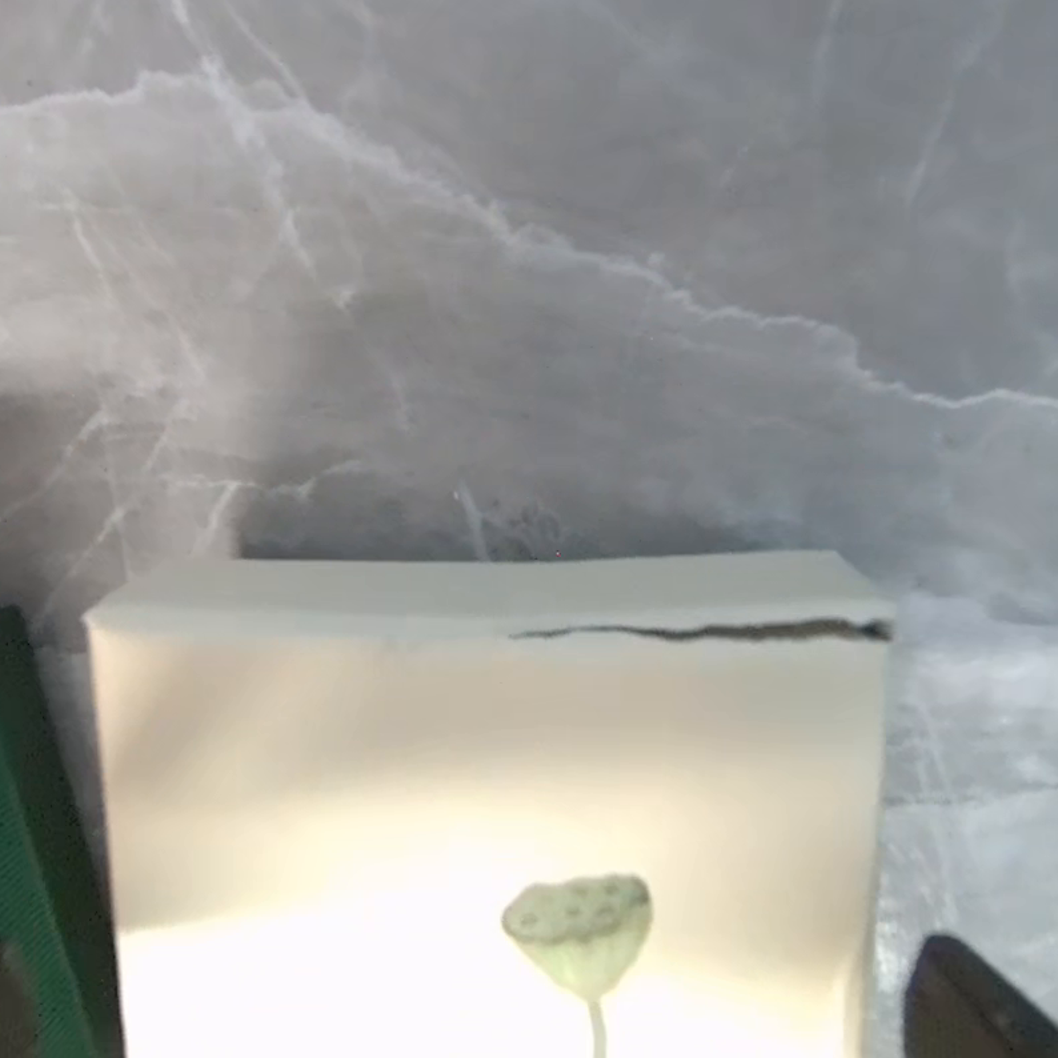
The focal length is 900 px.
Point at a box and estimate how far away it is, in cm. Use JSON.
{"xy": [496, 804], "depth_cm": 9.6}
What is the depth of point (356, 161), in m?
0.125
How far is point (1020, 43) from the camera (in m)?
0.112
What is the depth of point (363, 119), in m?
0.124
